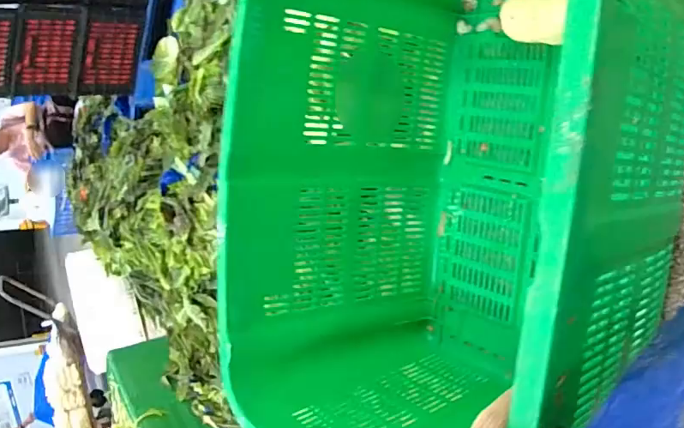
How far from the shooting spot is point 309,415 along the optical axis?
696 mm

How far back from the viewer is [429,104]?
0.815m

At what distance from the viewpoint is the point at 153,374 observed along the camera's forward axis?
1.613 m

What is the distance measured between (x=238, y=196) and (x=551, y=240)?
0.450 m

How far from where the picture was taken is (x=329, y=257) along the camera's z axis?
76.4 cm

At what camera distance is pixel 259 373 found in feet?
2.304

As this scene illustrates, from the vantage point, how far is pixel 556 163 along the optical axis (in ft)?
0.924

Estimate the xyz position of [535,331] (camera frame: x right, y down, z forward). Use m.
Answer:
(0.115, 0.072, 0.298)

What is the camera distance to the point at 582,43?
26.1cm

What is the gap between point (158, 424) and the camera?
1.468 metres

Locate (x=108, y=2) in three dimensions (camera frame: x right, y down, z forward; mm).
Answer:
(-924, -774, 1738)

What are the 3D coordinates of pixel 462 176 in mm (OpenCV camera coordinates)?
(185, -59, 801)

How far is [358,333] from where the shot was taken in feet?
2.640
